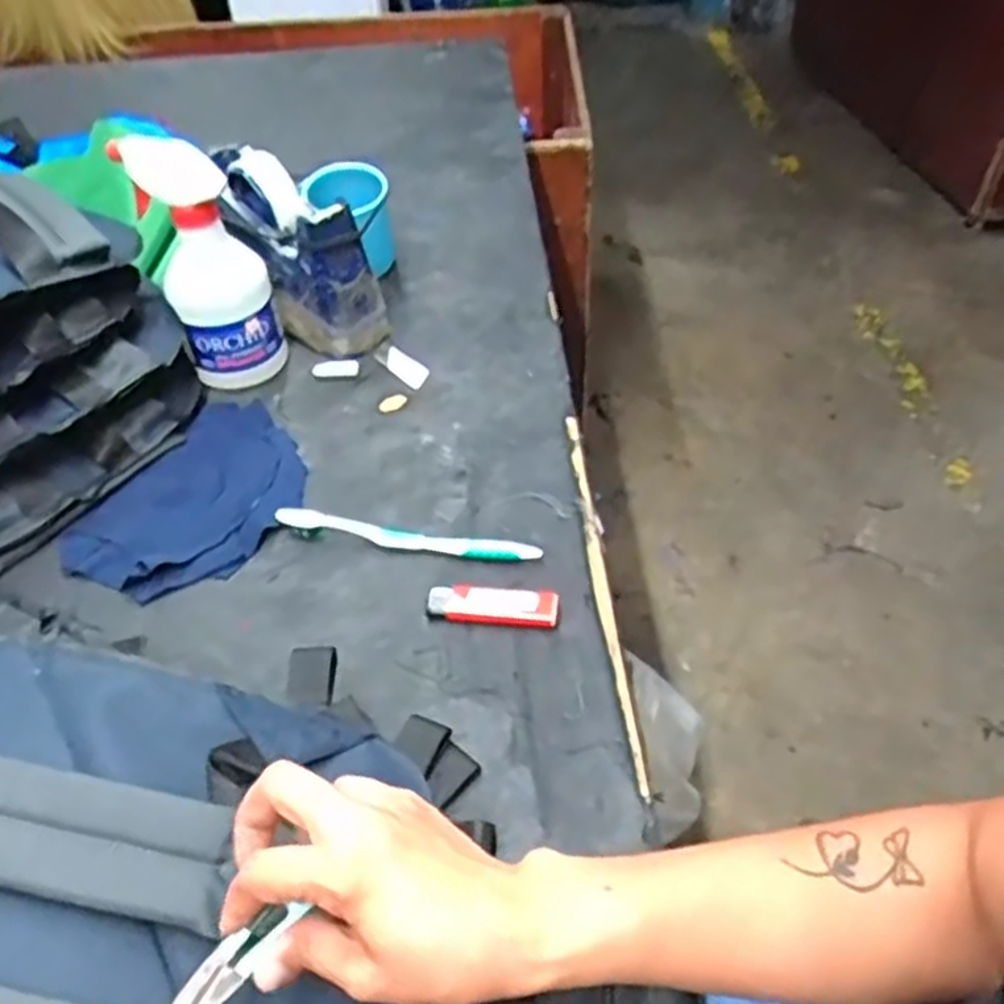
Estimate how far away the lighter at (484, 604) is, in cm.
56.0
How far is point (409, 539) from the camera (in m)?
0.593
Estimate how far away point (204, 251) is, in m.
0.642
